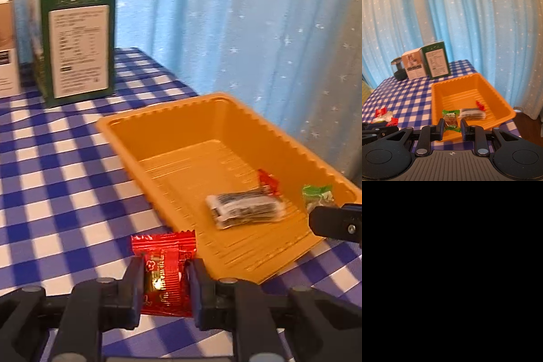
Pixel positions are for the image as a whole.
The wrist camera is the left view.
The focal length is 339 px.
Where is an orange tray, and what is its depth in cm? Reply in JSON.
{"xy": [132, 132], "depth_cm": 42.2}
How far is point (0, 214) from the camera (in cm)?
34.9
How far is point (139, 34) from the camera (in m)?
0.794
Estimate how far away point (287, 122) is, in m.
1.142
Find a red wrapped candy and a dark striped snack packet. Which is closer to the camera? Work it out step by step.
Red wrapped candy: at (164, 273), depth: about 14.4 cm
Dark striped snack packet: at (245, 207), depth: about 36.4 cm
Compare the depths: 14.4 < 36.4
Closer to the camera: red wrapped candy
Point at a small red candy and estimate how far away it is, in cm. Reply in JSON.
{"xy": [269, 182], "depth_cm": 37.2}
